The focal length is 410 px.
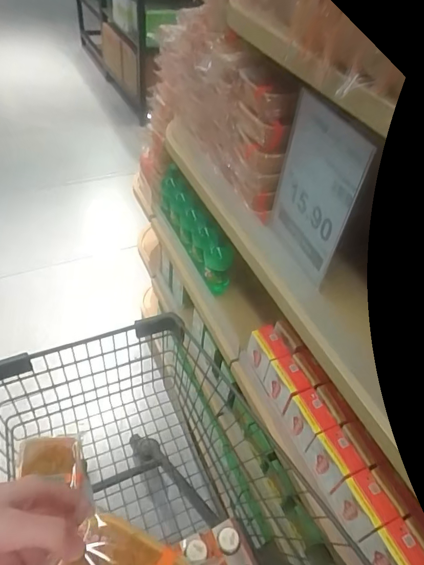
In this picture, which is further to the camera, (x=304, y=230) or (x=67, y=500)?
(x=304, y=230)

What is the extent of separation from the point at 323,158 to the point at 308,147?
31 mm

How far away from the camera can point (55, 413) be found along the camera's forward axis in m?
0.850

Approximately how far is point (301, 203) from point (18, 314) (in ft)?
4.584

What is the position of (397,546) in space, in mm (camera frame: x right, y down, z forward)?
(228, 325, 503)

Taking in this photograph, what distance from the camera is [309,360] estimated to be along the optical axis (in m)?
0.679

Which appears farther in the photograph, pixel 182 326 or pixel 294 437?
pixel 182 326

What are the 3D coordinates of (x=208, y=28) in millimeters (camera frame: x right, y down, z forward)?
(-7, -444, 712)

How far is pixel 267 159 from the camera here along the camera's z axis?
1.863 ft

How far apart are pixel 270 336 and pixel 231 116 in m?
0.361

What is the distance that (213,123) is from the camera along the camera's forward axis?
2.185 feet

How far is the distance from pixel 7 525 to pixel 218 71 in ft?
2.136

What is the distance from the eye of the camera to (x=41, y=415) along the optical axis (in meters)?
0.835

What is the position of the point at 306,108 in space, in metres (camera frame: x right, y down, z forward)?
(0.115, -0.210, 0.493)

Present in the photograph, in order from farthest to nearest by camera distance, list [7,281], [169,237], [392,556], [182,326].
[7,281], [169,237], [182,326], [392,556]

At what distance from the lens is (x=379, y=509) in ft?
1.741

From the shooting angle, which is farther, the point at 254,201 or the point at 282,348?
the point at 282,348

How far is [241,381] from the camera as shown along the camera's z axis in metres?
0.771

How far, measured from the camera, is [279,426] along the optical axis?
2.274ft

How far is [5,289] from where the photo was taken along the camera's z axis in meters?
1.660

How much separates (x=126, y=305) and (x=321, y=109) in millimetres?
1356

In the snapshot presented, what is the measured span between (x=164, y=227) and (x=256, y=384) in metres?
0.493

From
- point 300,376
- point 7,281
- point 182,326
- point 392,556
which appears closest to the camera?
point 392,556
